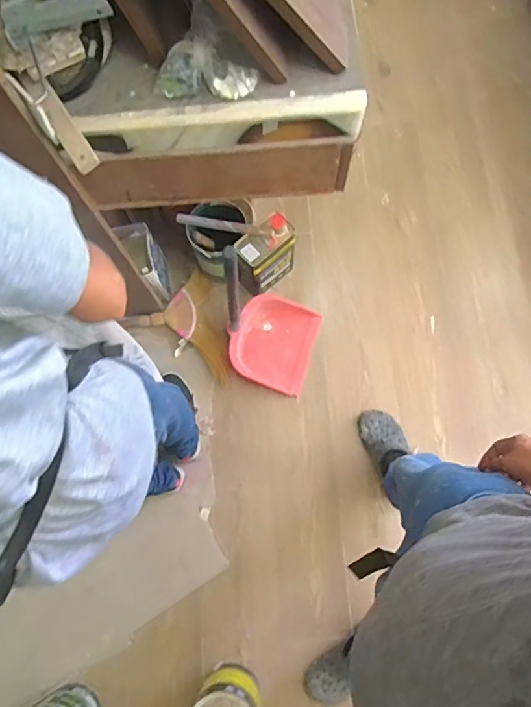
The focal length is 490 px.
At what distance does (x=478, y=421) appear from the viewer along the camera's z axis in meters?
1.480

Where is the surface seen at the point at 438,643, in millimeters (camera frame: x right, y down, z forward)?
(113, 189, 318)

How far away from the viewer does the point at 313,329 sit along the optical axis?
1.549 m

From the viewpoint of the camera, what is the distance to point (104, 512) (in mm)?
564

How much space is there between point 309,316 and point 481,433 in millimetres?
629

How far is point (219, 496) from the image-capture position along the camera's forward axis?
1.455 meters

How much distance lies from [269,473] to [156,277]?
67.2 centimetres

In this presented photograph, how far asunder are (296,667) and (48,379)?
125.5 centimetres

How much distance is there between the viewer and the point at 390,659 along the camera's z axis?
351 mm

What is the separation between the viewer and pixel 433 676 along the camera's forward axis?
1.004 ft

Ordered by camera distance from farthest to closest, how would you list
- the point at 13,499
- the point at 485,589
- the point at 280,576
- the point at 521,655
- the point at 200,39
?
the point at 280,576 → the point at 200,39 → the point at 13,499 → the point at 485,589 → the point at 521,655

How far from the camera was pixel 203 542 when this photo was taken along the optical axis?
141.7 cm

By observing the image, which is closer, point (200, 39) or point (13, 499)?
point (13, 499)

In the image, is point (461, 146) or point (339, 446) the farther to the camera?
point (461, 146)

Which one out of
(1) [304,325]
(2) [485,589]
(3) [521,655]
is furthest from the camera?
(1) [304,325]

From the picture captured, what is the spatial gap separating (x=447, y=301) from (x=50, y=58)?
127.8 centimetres

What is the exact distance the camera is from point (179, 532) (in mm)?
1417

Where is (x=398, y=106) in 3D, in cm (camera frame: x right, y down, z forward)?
(47.0, -87.5, 173.0)

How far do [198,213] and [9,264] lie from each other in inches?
42.44

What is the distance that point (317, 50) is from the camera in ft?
2.484

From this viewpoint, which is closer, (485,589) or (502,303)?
(485,589)

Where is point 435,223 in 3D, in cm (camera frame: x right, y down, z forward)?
(57.2, -43.8, 164.5)

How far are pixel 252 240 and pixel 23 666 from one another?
1381 millimetres
